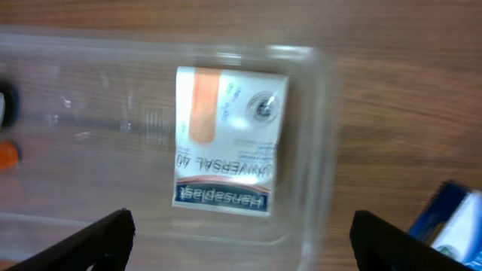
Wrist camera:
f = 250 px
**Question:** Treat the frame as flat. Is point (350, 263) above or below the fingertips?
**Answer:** below

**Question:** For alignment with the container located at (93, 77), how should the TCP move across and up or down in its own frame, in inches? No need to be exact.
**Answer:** 5 inches left; 1 inch up

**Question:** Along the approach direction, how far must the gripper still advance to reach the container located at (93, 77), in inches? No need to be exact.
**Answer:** 6 inches

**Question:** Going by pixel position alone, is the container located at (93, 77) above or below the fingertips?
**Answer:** above

